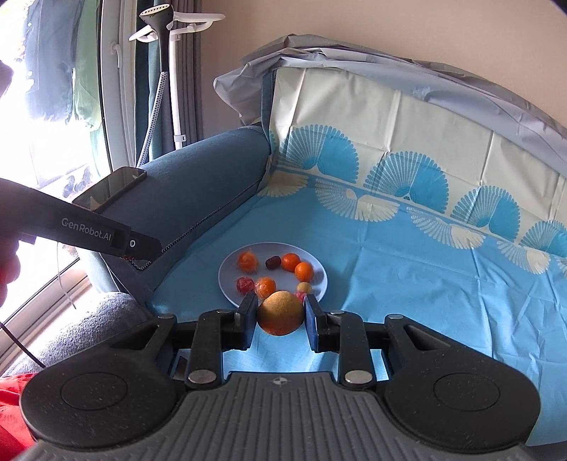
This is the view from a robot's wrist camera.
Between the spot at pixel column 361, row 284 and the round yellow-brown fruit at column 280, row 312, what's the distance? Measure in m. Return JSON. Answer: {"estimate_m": 0.407}
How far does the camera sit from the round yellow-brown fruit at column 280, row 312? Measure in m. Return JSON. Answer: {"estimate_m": 0.121}
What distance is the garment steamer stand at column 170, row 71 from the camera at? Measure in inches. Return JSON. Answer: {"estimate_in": 29.0}
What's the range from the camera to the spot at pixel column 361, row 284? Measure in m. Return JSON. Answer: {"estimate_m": 0.494}
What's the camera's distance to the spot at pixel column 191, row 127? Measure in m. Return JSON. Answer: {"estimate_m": 1.081}
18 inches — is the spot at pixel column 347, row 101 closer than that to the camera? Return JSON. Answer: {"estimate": false}
